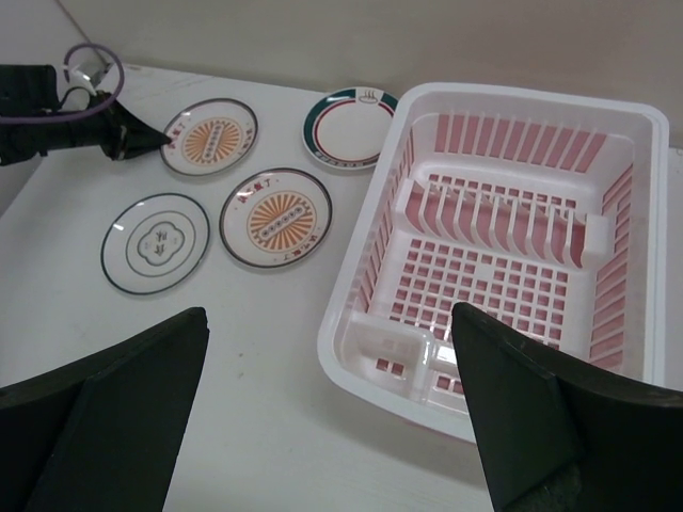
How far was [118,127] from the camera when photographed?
0.681 meters

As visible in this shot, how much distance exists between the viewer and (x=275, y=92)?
2.581ft

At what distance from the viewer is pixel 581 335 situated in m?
0.516

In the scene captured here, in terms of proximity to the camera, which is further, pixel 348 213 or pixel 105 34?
pixel 105 34

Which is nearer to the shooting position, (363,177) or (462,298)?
(462,298)

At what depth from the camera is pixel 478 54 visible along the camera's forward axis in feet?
2.043

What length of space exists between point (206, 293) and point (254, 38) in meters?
0.446

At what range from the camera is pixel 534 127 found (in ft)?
1.823

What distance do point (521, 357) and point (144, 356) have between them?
0.290ft

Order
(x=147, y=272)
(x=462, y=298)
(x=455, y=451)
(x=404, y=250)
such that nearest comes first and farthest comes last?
(x=455, y=451)
(x=462, y=298)
(x=404, y=250)
(x=147, y=272)

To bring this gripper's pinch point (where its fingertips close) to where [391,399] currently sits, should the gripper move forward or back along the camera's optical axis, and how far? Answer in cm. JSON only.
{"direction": "forward", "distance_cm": 24.0}

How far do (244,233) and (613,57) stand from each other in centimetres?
57.6

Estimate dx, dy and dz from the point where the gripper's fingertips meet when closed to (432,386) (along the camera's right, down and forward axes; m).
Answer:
(0.115, 0.138, 0.370)

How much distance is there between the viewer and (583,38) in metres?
0.555

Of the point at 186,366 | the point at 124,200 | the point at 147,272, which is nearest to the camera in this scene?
the point at 186,366

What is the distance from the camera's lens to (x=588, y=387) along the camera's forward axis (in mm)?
73

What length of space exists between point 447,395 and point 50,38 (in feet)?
3.137

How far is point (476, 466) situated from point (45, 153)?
711 mm

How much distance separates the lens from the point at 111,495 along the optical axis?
8.8cm

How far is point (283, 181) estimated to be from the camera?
68.6 cm

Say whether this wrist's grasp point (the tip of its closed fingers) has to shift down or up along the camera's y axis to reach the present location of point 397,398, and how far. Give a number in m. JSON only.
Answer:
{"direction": "down", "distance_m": 0.110}

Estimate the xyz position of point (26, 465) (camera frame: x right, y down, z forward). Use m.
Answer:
(-0.050, 0.032, 0.065)

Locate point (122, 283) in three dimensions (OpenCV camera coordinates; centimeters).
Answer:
(-34.3, 3.7, 64.9)

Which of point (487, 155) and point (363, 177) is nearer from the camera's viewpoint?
point (487, 155)

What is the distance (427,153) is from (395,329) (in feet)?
0.996

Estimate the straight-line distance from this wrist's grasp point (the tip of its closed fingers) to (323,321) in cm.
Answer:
28.7

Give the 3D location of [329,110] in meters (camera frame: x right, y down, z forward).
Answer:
(-0.025, -0.262, 0.743)
